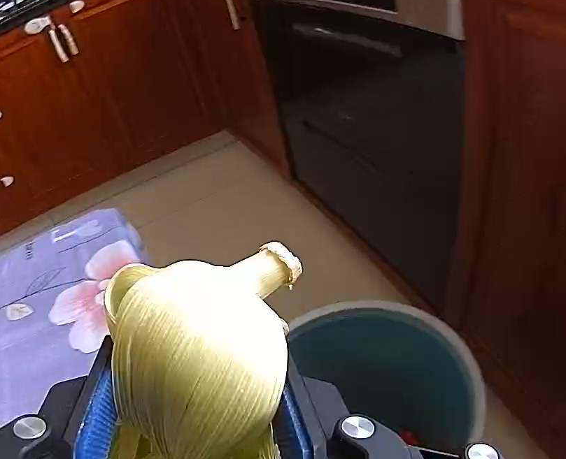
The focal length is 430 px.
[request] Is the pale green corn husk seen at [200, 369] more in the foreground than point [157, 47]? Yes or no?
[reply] yes
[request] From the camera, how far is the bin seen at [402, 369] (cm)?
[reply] 46.0 cm
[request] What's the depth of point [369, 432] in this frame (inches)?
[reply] 3.2 in
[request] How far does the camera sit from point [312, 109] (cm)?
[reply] 90.5 cm
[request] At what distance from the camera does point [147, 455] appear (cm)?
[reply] 11.1 cm
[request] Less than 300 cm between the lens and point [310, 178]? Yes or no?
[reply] yes
